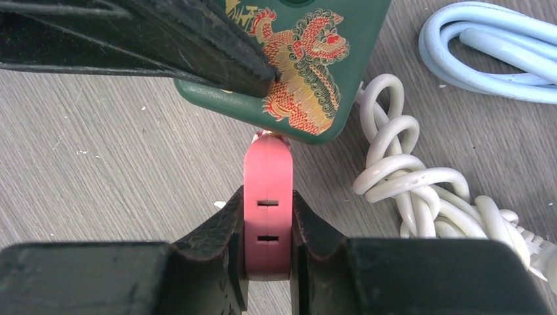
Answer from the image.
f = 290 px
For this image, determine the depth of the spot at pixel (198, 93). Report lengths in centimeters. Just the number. 8.7
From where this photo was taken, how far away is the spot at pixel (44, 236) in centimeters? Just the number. 21.4
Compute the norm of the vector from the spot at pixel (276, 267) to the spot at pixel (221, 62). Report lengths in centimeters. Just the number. 7.0
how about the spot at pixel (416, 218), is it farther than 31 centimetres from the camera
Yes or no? no
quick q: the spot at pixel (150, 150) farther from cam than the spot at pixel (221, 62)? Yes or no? yes
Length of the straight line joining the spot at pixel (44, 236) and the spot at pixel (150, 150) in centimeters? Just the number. 11.5
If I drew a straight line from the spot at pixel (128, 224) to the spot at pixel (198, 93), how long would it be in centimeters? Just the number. 15.7
